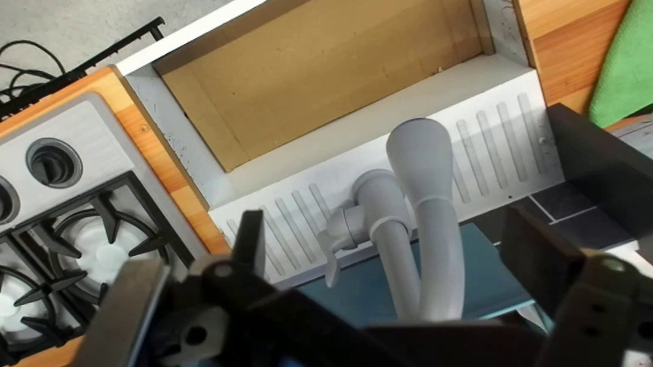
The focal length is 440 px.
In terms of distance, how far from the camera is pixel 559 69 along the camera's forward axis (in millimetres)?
377

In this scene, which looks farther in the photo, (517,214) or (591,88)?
(591,88)

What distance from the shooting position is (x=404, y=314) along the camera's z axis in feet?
0.893

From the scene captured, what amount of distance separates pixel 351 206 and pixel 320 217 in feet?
0.103

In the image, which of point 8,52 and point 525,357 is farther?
point 8,52

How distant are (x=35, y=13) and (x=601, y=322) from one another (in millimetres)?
1091

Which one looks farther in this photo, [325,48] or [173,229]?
[325,48]

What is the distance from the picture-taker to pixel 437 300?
0.228 m

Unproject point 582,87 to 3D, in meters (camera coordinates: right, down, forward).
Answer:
(0.220, -0.083, 0.384)

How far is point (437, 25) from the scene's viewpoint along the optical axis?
17.79 inches

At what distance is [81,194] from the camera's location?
1.283 feet

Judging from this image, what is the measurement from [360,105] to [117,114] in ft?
0.812

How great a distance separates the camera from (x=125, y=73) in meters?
0.377

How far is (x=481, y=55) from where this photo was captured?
0.470m

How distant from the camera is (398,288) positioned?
0.290 metres

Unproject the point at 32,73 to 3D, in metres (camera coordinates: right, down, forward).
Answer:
(-0.632, -0.236, 0.920)

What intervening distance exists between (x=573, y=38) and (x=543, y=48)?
24mm

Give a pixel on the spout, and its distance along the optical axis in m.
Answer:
(443,253), 0.235 m
